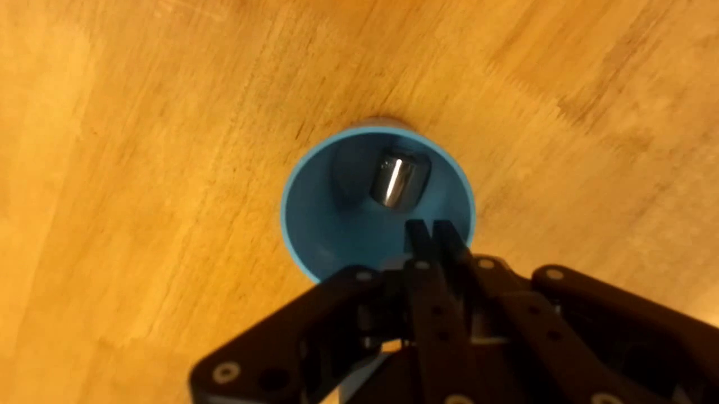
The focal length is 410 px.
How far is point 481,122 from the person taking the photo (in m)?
0.23

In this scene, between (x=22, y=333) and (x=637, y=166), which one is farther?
(x=22, y=333)

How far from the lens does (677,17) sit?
200 millimetres

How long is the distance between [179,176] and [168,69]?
0.06 m

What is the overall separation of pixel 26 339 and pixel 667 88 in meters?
0.46

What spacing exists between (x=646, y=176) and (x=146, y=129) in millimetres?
289

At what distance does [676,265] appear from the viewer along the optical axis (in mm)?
247

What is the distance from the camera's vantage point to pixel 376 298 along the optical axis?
11.7 cm

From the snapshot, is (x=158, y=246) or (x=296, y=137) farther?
(x=158, y=246)

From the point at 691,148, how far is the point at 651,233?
5.2 cm

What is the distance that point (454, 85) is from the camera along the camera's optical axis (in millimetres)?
221

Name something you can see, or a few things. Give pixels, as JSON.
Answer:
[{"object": "light blue cup", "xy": [314, 225]}]

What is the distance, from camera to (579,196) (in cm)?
23.7

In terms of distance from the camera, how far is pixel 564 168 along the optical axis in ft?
0.76

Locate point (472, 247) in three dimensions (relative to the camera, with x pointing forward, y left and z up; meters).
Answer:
(0.256, -0.070, -0.027)

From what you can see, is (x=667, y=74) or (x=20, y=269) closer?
(x=667, y=74)

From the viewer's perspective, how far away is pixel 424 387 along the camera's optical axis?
0.235ft

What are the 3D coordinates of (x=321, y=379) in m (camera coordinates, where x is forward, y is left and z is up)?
(0.102, 0.010, -0.044)
